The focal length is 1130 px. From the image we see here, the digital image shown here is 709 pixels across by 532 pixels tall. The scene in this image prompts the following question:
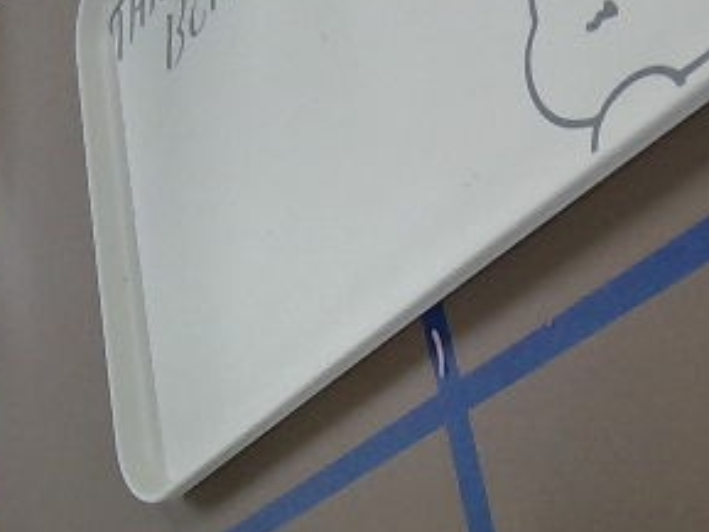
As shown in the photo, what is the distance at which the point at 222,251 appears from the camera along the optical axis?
44.5cm

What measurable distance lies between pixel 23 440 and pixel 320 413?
0.933ft

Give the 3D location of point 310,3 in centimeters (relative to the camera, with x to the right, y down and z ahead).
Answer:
(-1.5, -9.2, 41.1)

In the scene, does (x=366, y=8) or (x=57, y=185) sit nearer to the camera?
(x=366, y=8)

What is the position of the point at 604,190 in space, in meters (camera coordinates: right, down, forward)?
(0.063, -0.019, 0.283)

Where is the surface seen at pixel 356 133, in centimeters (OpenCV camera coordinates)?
(0.1, -4.3, 37.7)

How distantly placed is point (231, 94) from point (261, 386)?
4.66 inches

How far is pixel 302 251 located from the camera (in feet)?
1.296

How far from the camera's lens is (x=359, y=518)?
353 millimetres

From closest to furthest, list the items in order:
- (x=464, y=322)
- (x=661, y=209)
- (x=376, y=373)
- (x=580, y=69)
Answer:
(x=661, y=209)
(x=580, y=69)
(x=464, y=322)
(x=376, y=373)

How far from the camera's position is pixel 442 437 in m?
0.323

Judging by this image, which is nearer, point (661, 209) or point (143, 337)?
point (661, 209)

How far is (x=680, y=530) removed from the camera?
249mm

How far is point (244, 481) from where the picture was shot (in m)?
0.415

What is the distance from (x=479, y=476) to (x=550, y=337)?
0.046m

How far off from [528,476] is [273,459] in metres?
0.130

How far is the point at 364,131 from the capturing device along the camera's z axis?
1.223 feet

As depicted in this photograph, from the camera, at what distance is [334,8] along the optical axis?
0.398 meters

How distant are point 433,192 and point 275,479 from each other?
0.124 metres

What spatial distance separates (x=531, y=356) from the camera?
29.7 centimetres

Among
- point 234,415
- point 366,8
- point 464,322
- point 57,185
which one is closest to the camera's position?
point 464,322

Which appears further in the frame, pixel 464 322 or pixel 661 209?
pixel 464 322
